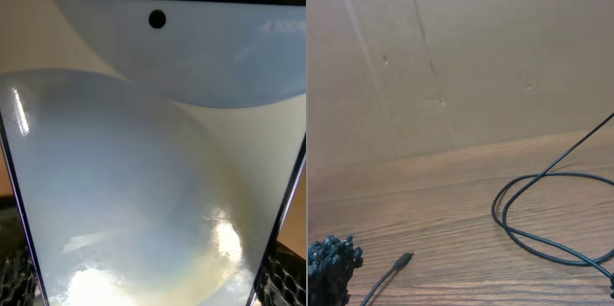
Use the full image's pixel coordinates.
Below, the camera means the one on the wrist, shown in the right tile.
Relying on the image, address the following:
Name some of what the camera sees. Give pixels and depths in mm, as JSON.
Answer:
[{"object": "brown cardboard wall", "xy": [471, 76], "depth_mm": 591}]

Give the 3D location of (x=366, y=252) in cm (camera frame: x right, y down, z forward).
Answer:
(-13.3, 14.2, 40.8)

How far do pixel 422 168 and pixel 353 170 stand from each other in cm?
20.5

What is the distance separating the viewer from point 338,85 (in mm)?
660

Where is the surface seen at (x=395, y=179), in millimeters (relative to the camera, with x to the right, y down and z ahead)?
(-135, 56, 597)

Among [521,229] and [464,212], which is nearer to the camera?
[521,229]

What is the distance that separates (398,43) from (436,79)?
4.20 inches

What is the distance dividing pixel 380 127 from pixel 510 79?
33.0 centimetres

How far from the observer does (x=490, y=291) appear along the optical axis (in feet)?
0.97

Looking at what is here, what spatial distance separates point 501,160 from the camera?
553 millimetres

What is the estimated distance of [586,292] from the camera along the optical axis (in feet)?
0.86

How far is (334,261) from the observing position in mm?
87

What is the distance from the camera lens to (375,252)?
1.323 feet

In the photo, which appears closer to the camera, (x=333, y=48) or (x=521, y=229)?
(x=521, y=229)

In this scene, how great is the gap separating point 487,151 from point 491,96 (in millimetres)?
121

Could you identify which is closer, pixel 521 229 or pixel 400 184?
pixel 521 229

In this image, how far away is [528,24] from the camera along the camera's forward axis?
1.725 feet

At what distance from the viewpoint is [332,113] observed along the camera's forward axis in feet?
2.27
